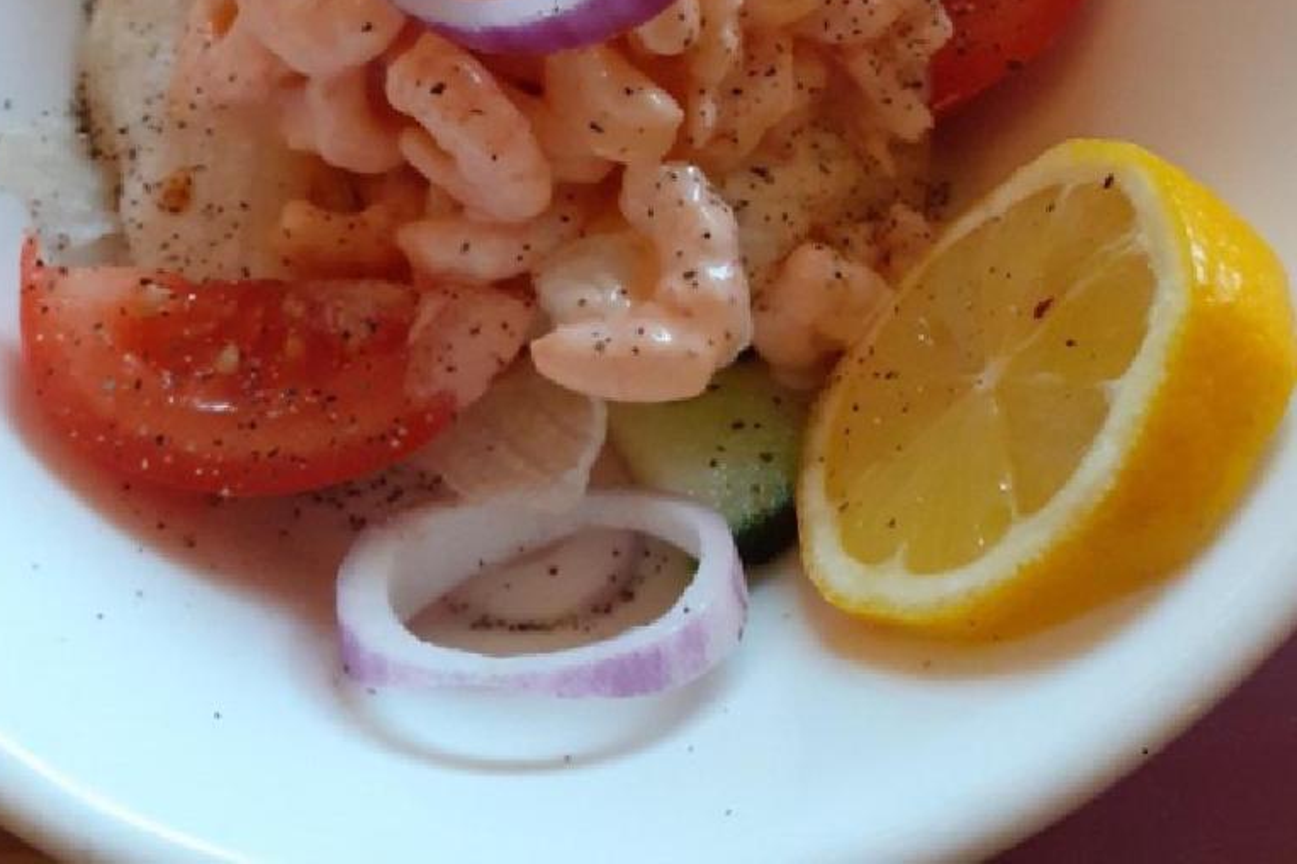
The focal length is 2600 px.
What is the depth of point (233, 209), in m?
0.320
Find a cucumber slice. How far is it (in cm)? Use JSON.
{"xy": [724, 452], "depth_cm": 30.2}
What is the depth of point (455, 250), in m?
0.299
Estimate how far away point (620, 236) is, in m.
0.302
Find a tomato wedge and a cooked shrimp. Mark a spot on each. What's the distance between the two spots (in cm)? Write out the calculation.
Tomato wedge: pixel (228, 374), depth ≈ 30.0 cm
Cooked shrimp: pixel (671, 308), depth ≈ 28.9 cm
Difference across the image ≈ 5.1 cm
Depth difference = 30.0 - 28.9 = 1.1 cm
Straight-line distance = sqrt(difference across the image^2 + depth difference^2) = sqrt(5.1^2 + 1.1^2) = 5.2 cm
